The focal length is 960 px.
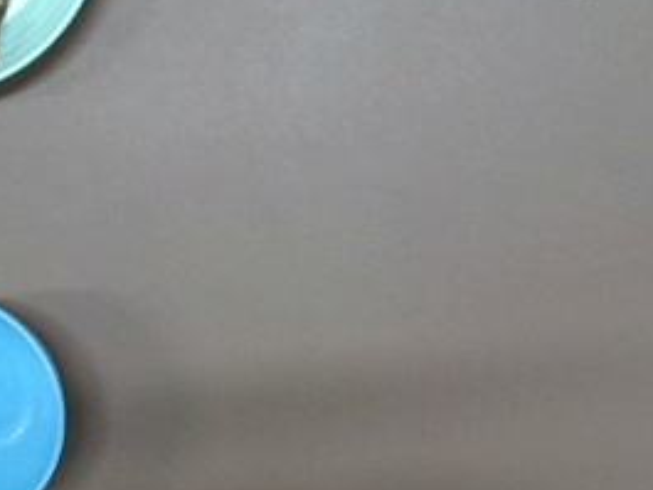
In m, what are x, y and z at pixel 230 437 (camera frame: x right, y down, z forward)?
(-0.056, 0.112, 0.545)

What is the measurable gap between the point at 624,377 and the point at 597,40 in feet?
0.616

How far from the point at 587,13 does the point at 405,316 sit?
0.626 ft

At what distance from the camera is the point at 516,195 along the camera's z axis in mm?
541

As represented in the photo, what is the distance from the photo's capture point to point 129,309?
53.9cm

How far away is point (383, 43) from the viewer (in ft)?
1.751

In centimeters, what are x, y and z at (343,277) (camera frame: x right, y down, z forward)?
(0.9, 1.9, 54.1)

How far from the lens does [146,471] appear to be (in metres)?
0.545

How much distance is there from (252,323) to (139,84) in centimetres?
14.7

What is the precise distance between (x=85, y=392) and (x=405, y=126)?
0.774 feet

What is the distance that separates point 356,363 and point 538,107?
0.173 m

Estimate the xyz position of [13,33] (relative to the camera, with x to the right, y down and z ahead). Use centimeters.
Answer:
(-17.0, -11.4, 51.9)

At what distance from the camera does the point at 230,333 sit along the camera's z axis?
1.777 ft

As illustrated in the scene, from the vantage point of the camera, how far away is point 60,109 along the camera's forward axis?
0.531 m

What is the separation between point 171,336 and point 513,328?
195mm

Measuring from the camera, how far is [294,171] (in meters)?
0.537

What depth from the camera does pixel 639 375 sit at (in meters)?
0.550

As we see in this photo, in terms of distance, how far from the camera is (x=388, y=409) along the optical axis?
54.7 cm
